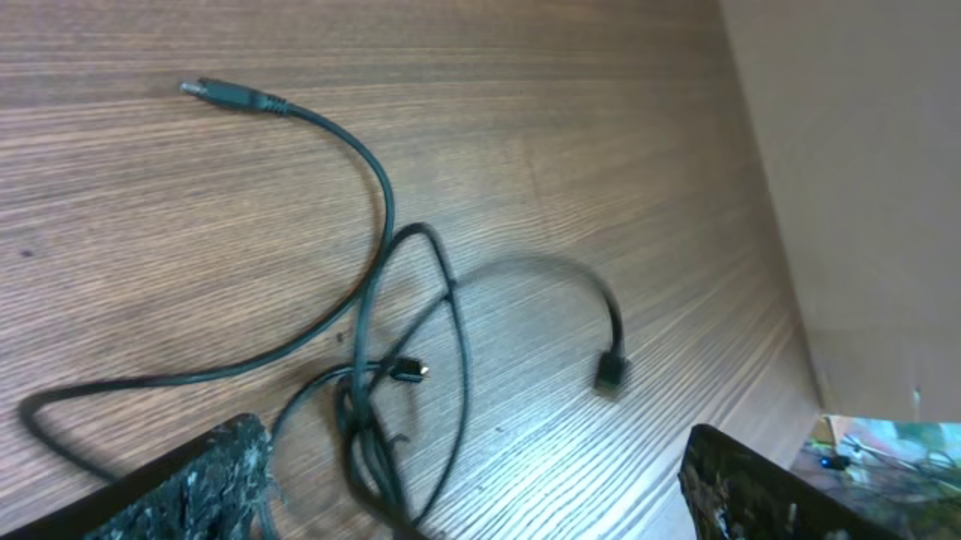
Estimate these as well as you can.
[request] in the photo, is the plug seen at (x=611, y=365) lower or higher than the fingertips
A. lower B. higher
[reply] B.
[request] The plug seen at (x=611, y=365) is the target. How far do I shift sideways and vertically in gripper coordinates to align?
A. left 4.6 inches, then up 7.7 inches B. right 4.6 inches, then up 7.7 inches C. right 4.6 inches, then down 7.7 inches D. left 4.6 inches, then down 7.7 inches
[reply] C.
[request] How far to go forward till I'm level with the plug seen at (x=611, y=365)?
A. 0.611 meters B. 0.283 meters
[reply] B.
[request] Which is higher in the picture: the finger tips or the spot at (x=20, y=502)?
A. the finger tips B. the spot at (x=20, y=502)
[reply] A.
